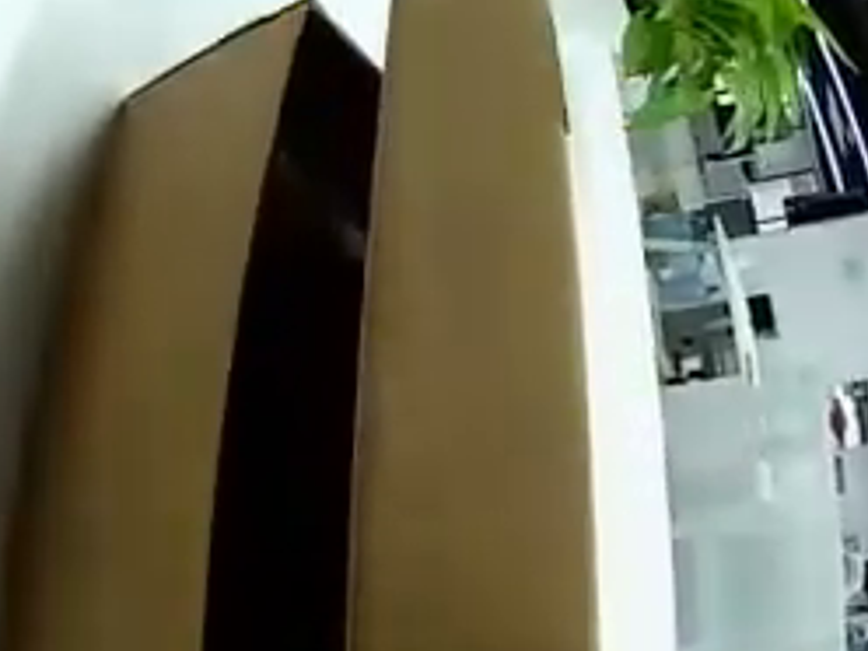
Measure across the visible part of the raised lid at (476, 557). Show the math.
True span ≈ 4.0 cm
Edge pixels: (351, 559), (592, 556)
Span in pixels = sqrt((592 - 351)^2 + (559 - 556)^2) = 241 px
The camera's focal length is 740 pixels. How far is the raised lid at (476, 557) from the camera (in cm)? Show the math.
Depth = focal length * true span / span in pixels = 740 * 4.0 / 241 = 12.3 cm
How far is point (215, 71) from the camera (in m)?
0.223
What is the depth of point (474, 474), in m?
0.124
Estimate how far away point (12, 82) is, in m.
0.202
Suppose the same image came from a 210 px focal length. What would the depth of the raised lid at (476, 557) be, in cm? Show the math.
Depth = focal length * true span / span in pixels = 210 * 4.0 / 241 = 3.5 cm
